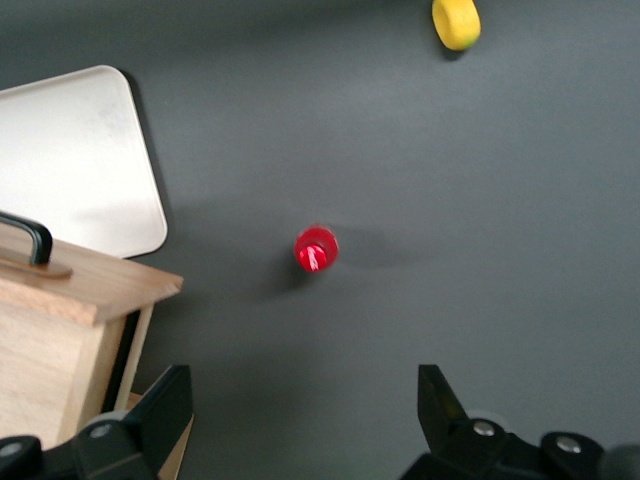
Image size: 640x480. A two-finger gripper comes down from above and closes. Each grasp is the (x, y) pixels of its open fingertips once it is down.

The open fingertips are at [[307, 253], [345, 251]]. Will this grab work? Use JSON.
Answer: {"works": false, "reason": "finger_hits_object"}

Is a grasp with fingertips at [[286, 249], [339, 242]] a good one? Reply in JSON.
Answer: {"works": true}

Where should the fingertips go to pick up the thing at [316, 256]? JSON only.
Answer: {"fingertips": [[313, 231], [319, 276]]}

